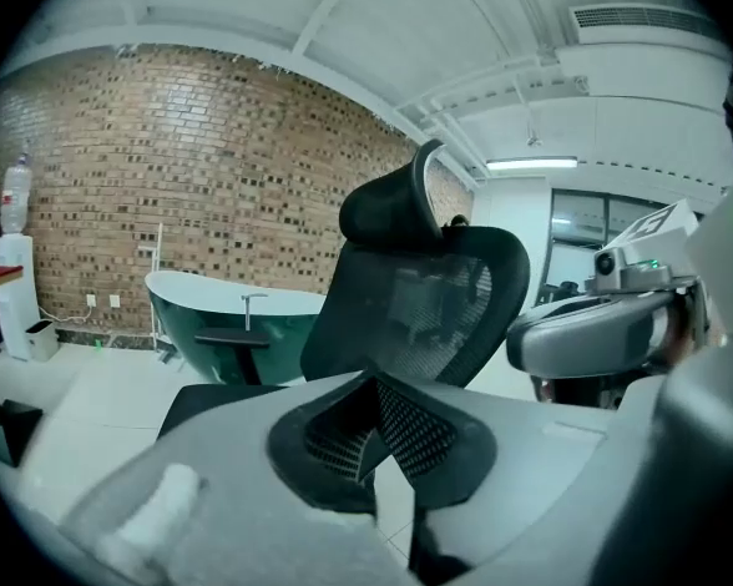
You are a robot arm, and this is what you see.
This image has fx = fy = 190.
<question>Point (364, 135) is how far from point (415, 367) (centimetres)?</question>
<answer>207.1 centimetres.</answer>
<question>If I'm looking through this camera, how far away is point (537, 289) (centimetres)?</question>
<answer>228.0 centimetres.</answer>
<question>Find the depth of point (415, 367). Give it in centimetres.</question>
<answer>22.3 centimetres.</answer>
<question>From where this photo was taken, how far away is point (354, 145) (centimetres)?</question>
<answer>147.2 centimetres.</answer>
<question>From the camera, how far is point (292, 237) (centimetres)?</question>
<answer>144.2 centimetres.</answer>
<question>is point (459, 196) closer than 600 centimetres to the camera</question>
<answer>Yes.</answer>
